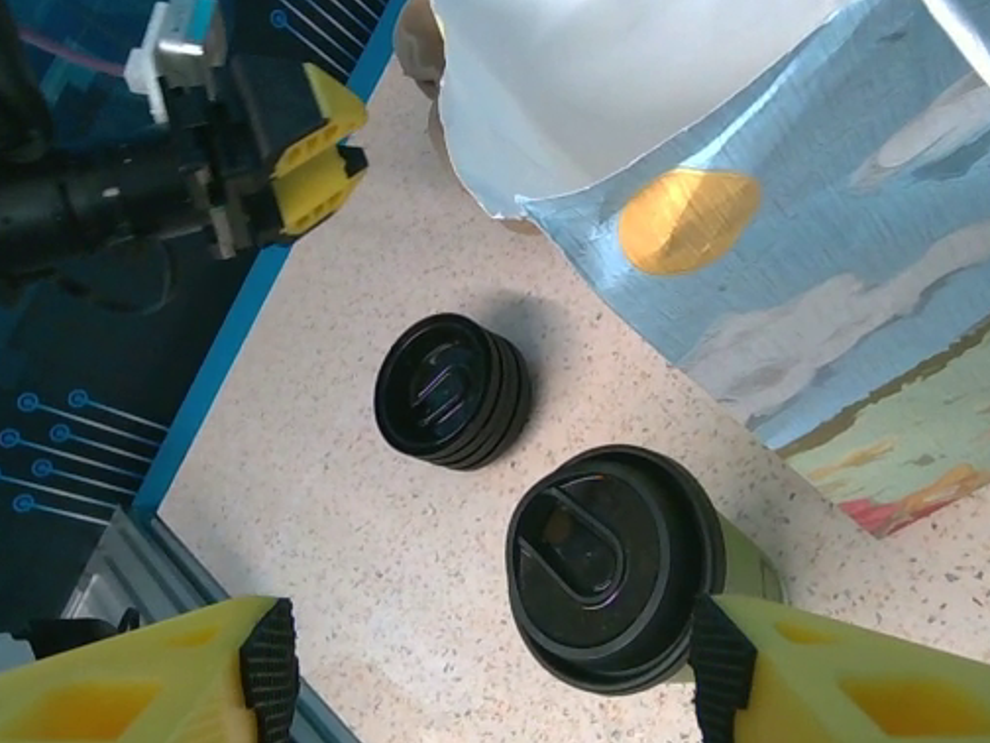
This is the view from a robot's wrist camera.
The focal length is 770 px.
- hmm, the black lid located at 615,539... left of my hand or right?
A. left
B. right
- B
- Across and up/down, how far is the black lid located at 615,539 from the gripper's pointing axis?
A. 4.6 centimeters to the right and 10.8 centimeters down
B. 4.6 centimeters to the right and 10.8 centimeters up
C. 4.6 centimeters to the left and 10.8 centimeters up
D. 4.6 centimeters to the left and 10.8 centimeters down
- A
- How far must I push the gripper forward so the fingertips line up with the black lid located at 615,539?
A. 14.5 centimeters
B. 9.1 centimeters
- A
